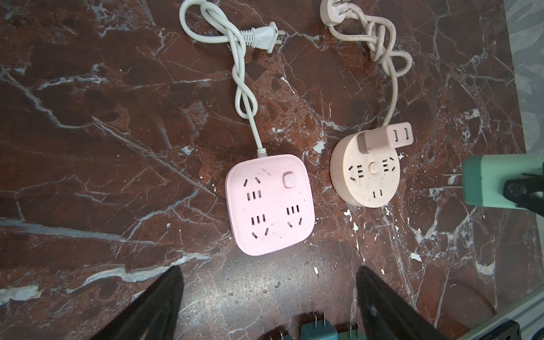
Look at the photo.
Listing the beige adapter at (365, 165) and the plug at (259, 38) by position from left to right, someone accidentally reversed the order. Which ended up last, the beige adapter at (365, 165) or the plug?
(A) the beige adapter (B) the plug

(B)

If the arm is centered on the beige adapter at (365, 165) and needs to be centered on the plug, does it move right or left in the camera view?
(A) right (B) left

(B)

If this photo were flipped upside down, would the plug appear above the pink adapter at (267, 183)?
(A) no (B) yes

(A)

